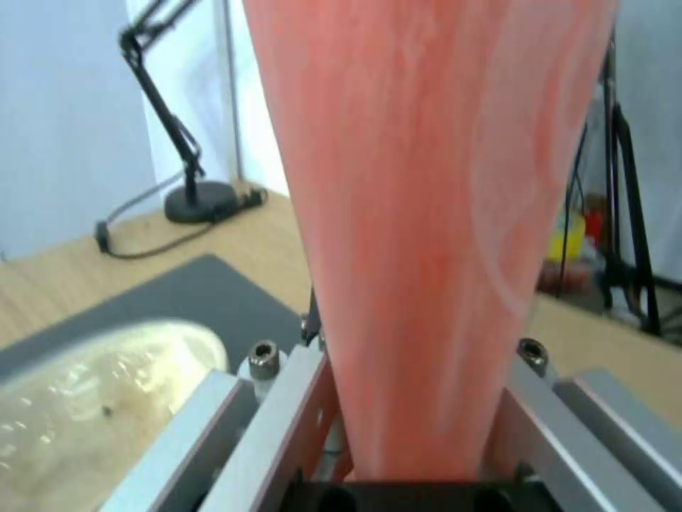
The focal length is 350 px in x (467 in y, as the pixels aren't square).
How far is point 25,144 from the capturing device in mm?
838

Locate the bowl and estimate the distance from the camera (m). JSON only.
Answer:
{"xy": [85, 405], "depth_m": 0.292}

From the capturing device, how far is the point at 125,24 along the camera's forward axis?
0.953 m

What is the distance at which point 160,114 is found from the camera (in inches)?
26.94

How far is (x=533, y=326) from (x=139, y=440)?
454mm

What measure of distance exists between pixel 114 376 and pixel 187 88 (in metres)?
0.734

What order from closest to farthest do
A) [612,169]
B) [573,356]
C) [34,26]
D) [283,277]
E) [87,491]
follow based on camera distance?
[87,491]
[573,356]
[283,277]
[34,26]
[612,169]

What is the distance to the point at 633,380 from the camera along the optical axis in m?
0.383

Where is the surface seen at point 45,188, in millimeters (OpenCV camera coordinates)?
(-760, -134, 887)

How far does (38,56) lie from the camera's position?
824mm

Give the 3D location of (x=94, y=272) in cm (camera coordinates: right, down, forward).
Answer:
(-38.1, 1.7, 53.2)

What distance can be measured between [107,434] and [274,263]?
0.308 meters

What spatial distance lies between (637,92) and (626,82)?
6.9 cm

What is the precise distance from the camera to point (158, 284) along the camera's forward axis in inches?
20.02

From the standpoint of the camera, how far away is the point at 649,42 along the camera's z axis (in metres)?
1.938

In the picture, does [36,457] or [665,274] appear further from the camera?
[665,274]

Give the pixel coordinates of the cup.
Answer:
(427,213)

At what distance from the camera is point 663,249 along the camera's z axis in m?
2.110

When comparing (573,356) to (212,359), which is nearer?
(212,359)
